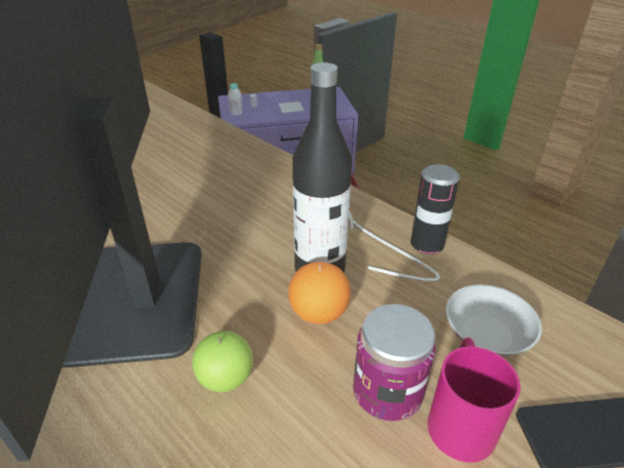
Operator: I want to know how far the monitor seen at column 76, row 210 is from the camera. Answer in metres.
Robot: 0.477m.
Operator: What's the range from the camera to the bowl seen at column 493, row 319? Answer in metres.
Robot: 0.651m.
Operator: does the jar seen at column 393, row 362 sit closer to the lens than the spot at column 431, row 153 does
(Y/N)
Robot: Y.
